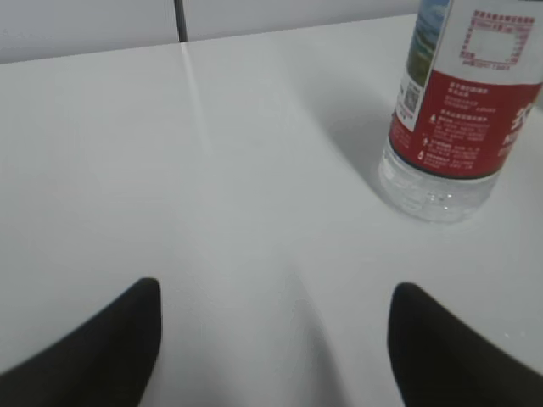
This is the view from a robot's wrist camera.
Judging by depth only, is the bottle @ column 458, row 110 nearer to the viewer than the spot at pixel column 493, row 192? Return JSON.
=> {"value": true}
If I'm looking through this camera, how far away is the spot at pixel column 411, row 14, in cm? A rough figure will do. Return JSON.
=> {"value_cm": 48}
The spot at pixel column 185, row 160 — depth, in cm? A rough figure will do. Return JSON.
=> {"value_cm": 27}
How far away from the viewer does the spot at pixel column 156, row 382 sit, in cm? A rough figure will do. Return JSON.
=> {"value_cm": 16}
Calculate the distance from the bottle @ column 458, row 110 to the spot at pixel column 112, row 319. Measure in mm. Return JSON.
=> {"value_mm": 159}
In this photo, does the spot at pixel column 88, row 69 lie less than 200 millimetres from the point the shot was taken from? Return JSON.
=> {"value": false}
